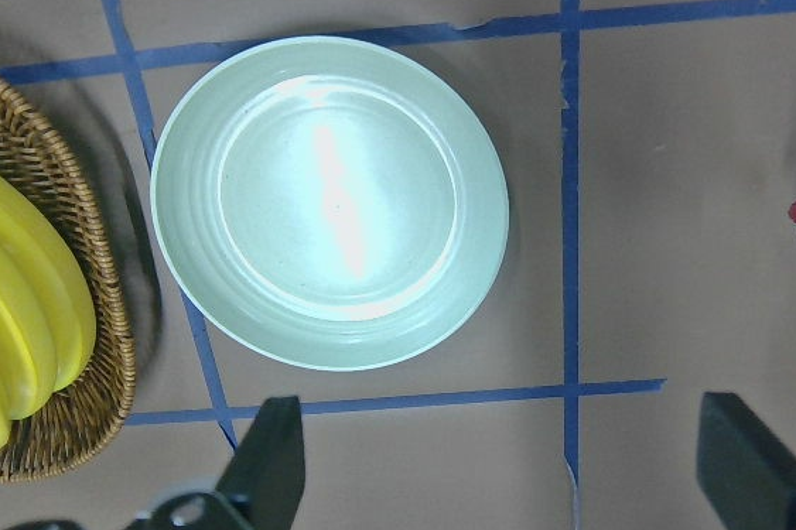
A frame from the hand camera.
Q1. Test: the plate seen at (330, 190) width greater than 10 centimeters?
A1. Yes.

